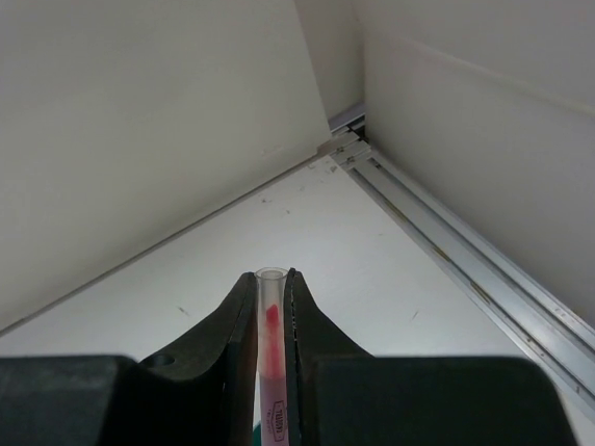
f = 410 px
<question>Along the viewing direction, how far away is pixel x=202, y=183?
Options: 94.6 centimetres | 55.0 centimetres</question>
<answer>55.0 centimetres</answer>
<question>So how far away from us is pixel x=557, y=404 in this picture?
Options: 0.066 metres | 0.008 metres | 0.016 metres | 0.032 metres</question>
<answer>0.032 metres</answer>
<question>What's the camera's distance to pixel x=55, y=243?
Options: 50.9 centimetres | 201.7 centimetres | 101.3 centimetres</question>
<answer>50.9 centimetres</answer>
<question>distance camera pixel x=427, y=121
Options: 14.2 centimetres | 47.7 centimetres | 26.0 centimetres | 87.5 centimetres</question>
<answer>47.7 centimetres</answer>
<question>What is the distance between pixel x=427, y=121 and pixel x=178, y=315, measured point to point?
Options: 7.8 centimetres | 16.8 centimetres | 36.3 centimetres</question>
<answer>36.3 centimetres</answer>
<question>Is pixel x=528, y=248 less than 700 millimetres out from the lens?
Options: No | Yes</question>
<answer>Yes</answer>
